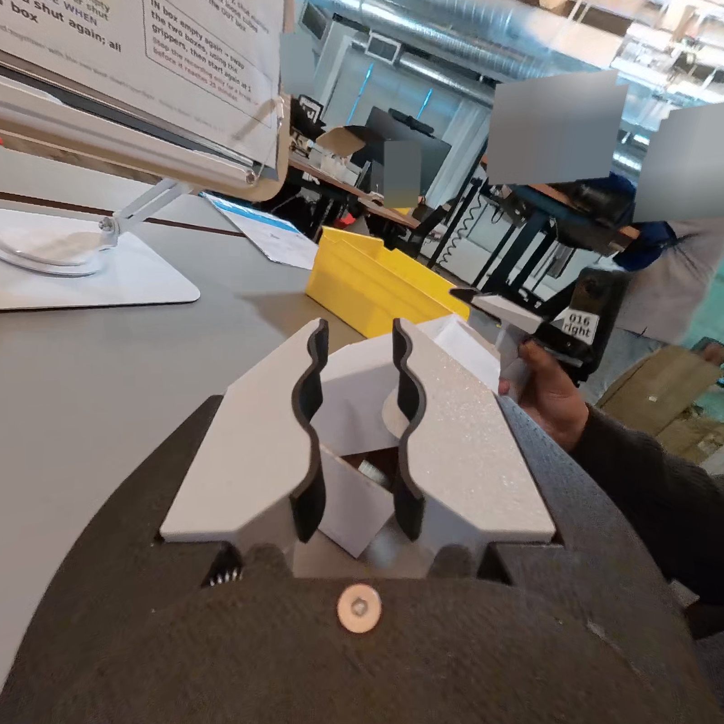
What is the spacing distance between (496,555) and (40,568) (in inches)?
7.42

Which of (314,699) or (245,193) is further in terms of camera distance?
(245,193)

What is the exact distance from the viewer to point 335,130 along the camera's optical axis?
8.068ft

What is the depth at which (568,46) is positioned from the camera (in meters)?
3.735

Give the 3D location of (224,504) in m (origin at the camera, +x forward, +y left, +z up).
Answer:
(0.068, 0.026, -0.026)

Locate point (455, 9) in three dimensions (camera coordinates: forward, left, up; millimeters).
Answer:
(4177, -1074, 4078)

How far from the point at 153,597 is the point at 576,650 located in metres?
0.059

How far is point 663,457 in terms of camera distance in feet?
1.185

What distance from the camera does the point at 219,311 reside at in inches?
15.68

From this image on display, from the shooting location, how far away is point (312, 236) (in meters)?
3.407

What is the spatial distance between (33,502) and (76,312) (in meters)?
0.174

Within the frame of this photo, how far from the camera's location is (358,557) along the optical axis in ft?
0.748

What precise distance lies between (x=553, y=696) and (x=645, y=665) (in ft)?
0.052

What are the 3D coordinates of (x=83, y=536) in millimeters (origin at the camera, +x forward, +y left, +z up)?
(63, 48, -30)

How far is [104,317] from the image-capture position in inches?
11.84

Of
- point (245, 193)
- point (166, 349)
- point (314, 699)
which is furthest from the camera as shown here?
point (245, 193)

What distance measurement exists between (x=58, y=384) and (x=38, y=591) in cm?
12.8

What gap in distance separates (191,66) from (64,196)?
298 millimetres

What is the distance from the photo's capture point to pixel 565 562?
0.196ft

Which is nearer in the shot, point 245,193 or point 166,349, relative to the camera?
point 166,349

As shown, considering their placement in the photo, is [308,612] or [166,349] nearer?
[308,612]

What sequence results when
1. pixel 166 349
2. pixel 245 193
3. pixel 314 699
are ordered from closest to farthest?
pixel 314 699, pixel 166 349, pixel 245 193

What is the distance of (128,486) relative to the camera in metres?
0.072
